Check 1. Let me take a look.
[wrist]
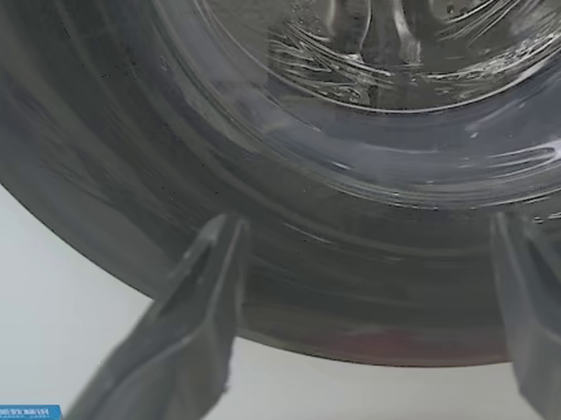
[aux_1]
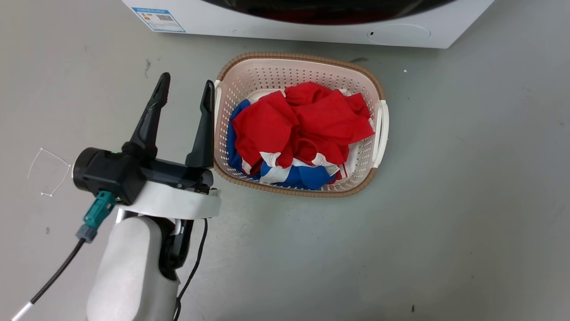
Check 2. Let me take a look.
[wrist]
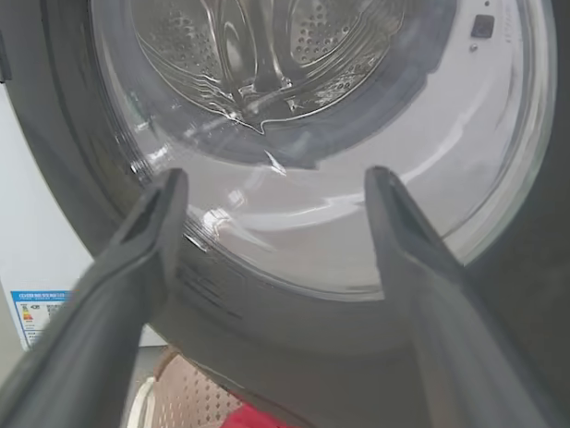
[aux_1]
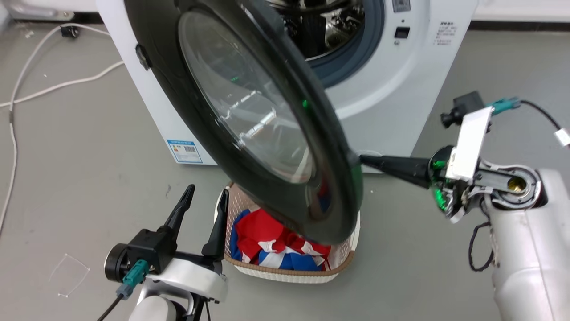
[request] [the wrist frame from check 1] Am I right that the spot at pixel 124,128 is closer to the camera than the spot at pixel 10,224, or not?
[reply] yes
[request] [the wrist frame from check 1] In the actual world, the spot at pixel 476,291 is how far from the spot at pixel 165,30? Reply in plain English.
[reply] As the crow flies, the spot at pixel 476,291 to the spot at pixel 165,30 is 214 mm.
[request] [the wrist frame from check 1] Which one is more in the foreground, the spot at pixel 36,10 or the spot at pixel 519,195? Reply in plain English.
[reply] In the comparison between the spot at pixel 36,10 and the spot at pixel 519,195, the closer to the camera is the spot at pixel 36,10.
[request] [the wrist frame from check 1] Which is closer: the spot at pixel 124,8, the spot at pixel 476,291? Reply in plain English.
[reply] Weighing the spot at pixel 124,8 against the spot at pixel 476,291 for camera distance, the nearer is the spot at pixel 124,8.
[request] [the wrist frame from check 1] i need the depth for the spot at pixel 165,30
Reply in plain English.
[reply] The estimated depth of the spot at pixel 165,30 from the camera is 313 mm.
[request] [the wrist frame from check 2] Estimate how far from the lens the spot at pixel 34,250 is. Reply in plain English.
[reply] The spot at pixel 34,250 is at a depth of 510 mm.
